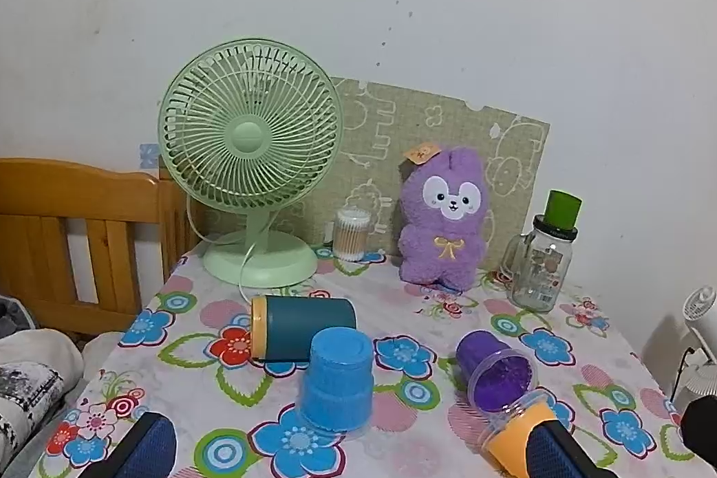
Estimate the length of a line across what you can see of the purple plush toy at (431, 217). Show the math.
Physical size ≈ 12.9 cm
Edge pixels: (402, 216), (485, 221)
Size in the image = √((485 − 402)² + (221 − 216)²) = 83 px
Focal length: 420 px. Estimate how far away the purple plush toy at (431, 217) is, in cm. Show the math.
Depth = focal length × physical size / size in the image = 420 × 12.9 / 83 = 65.3 cm
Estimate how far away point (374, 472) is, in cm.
33.6
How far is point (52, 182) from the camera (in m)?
0.630
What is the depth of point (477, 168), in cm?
63.5
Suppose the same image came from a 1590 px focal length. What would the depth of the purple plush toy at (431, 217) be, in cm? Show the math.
Depth = focal length × physical size / size in the image = 1590 × 12.9 / 83 = 247.1 cm
